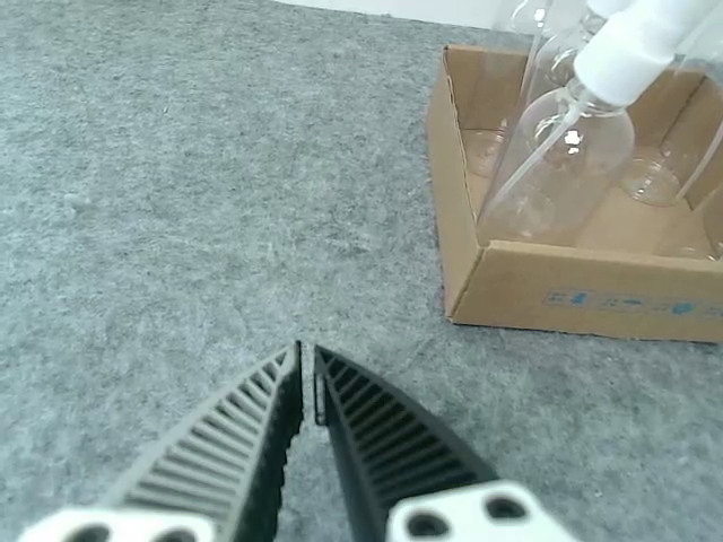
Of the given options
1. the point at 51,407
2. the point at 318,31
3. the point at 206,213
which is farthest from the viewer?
the point at 318,31

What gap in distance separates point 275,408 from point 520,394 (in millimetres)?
155

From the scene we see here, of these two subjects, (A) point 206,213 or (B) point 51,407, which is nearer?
(B) point 51,407

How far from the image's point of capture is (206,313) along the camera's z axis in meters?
0.234

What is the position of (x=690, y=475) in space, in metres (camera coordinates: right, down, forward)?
(0.137, 0.081, 0.211)

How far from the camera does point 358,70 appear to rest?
0.369 m

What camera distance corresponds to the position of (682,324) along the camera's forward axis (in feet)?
0.817

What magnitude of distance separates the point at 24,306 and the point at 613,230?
12.73 inches

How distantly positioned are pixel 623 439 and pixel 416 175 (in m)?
0.181

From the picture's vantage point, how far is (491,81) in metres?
0.338

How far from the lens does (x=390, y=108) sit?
34.6 cm

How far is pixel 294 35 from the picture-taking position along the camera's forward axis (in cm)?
38.8

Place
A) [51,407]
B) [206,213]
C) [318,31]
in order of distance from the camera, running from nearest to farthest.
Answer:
[51,407], [206,213], [318,31]

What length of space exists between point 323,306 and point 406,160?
124 millimetres

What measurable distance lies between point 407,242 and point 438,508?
21.2 centimetres

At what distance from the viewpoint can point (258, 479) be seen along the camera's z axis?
0.282 ft

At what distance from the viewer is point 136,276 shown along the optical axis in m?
0.243

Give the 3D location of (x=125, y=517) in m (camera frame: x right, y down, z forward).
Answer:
(-0.034, 0.034, 0.073)

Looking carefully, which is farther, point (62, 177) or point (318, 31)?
point (318, 31)

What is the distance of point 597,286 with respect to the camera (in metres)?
0.230

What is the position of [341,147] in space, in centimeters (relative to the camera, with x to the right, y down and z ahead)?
(-1.2, -8.4, 32.0)

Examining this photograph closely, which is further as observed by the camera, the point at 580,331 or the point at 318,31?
the point at 318,31

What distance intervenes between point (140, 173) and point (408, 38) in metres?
0.236
